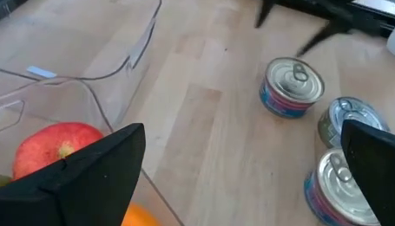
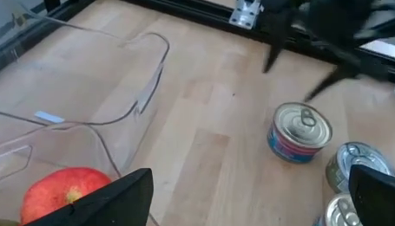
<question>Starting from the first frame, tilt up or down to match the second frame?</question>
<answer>up</answer>
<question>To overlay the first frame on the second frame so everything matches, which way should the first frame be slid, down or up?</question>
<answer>down</answer>
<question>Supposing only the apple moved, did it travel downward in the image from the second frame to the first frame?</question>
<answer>no</answer>
